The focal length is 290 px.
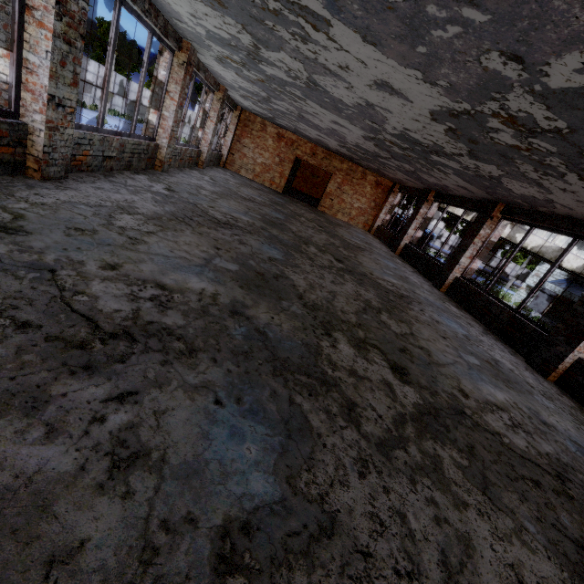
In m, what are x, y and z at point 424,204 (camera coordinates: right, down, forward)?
(6.03, -3.96, 13.27)

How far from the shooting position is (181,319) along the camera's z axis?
2744 mm

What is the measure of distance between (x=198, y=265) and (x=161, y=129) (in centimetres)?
615

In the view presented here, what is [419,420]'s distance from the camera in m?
2.90

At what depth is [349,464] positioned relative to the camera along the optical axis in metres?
2.08

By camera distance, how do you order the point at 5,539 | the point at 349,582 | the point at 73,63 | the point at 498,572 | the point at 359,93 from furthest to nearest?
the point at 359,93 > the point at 73,63 > the point at 498,572 > the point at 349,582 > the point at 5,539

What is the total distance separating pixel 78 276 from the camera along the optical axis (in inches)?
105

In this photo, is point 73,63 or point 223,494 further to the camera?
point 73,63

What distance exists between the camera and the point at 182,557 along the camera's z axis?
128 centimetres

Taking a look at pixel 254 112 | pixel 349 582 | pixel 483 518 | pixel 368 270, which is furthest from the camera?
pixel 254 112

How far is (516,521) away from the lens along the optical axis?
226 centimetres

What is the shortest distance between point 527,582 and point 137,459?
2512 millimetres

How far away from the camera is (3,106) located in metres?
3.87

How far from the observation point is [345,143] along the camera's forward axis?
11.5 m

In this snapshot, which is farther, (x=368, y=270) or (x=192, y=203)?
(x=368, y=270)

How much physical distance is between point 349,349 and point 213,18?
5.86 meters

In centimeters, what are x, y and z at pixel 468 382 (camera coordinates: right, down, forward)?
(254, 131, 420)

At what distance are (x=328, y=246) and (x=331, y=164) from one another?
10.5m

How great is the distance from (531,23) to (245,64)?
6.44 m

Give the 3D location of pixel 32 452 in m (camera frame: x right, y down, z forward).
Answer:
(-1.23, 0.76, 1.38)

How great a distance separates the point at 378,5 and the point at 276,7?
62.1 inches

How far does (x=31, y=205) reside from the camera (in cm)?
349

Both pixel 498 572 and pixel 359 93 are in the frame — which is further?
pixel 359 93
